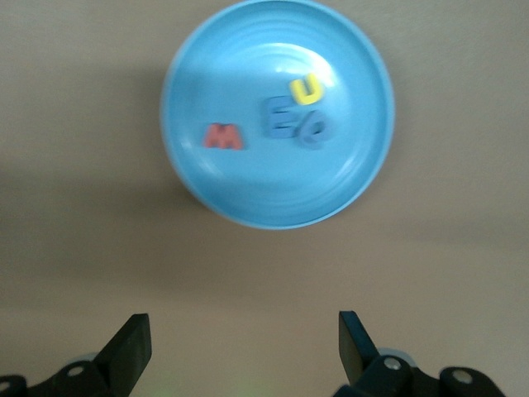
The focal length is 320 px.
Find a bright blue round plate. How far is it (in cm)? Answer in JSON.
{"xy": [278, 107], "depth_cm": 28.6}
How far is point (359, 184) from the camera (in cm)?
29.3
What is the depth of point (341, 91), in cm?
27.7
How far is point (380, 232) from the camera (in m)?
0.335
